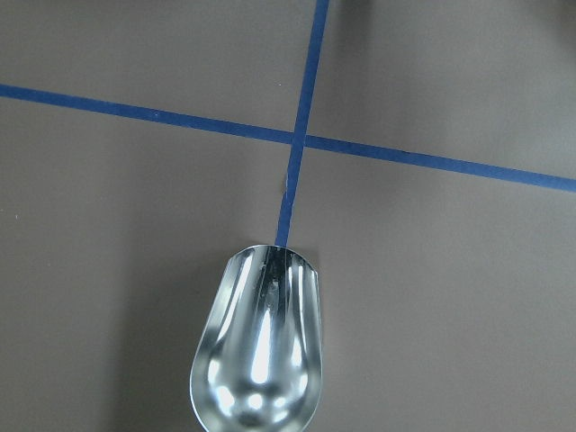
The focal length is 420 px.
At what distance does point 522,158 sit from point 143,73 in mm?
317

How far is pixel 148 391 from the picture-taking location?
13.53 inches

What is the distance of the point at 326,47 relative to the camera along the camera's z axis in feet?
1.112

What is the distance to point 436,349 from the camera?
0.343 meters

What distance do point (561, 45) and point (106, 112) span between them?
1.233 feet

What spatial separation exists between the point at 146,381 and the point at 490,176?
12.95 inches

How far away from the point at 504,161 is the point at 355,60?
0.484ft

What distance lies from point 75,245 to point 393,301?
10.47 inches

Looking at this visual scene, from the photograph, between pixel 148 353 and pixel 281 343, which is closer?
pixel 281 343

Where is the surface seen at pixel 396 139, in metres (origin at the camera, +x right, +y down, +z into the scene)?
(0.088, -0.062, 0.340)

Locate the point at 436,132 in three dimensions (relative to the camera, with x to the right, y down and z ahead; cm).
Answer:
(12.1, -6.7, 34.0)

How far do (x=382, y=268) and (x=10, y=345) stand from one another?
314 millimetres

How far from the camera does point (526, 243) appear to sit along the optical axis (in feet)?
1.121

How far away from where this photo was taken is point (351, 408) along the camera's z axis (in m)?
0.344

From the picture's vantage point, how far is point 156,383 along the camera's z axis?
0.344 m

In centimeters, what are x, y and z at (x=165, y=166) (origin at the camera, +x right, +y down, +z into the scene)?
(-10.1, -4.0, 34.1)

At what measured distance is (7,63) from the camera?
1.112ft

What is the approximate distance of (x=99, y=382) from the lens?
0.343m

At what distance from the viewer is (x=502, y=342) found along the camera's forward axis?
0.343m
